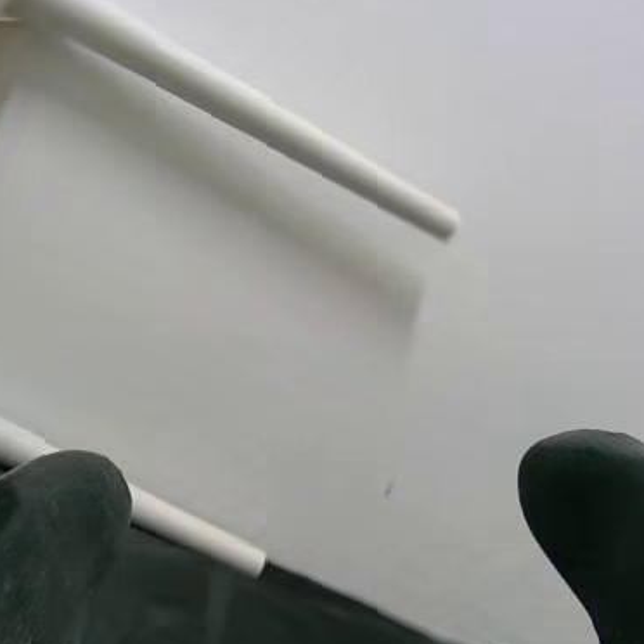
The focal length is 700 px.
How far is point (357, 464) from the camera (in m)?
0.675
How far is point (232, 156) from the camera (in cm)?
60.6
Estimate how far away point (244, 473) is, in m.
0.660
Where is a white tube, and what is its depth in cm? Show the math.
Location: (80, 16)
Opposite edges: (231, 125), (250, 89)
Size in pixels = √((250 - 231)² + (125 - 89)²) = 41 px
Real size ≈ 3.1 cm
Depth = focal length × real size / size in pixels = 700 × 3.1 / 41 = 52.9 cm
